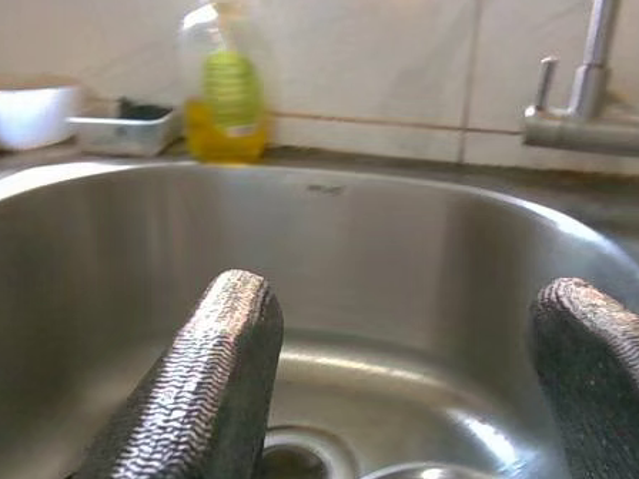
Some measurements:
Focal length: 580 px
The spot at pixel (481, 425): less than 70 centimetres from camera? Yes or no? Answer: Yes
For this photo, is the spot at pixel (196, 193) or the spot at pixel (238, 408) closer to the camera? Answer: The spot at pixel (238, 408) is the nearer one.
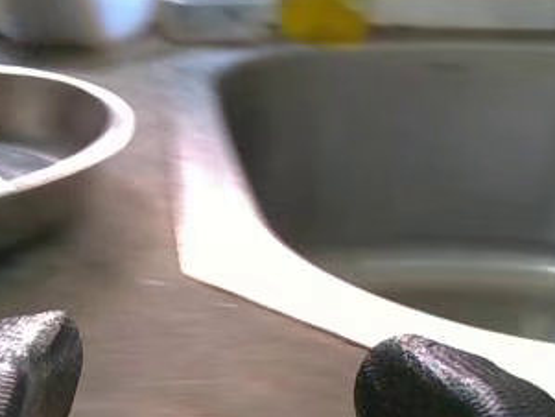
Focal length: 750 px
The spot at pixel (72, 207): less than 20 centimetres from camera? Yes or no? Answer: No
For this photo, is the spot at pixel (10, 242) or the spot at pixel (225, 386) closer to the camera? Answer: The spot at pixel (225, 386) is the nearer one.
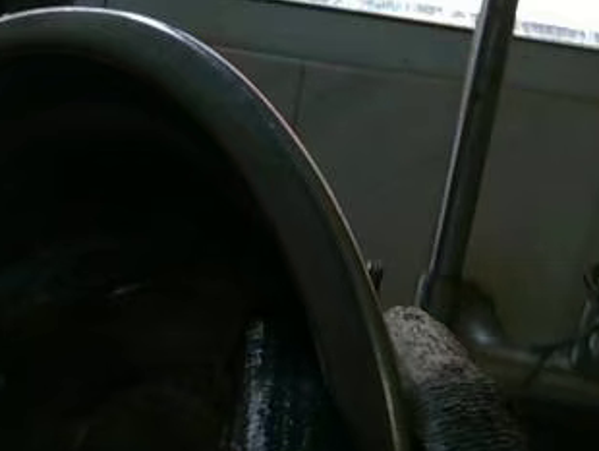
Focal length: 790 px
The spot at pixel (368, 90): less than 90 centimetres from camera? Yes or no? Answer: Yes
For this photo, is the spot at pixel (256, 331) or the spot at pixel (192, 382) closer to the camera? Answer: The spot at pixel (256, 331) is the nearer one.
